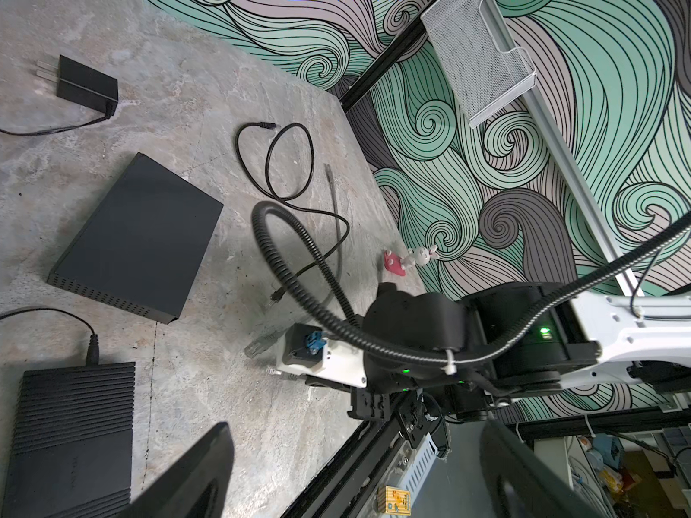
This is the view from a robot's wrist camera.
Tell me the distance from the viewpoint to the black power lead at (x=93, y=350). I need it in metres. Somewhere near 0.251 m.
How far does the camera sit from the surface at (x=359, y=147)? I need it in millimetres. Maybe 853 mm.
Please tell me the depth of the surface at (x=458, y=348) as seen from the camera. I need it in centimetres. That's 19.8 cm.
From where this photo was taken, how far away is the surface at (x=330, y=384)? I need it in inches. Its depth is about 12.8 in.
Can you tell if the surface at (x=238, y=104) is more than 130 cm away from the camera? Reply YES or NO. NO.
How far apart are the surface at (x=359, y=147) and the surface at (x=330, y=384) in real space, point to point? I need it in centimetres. 68.6 cm
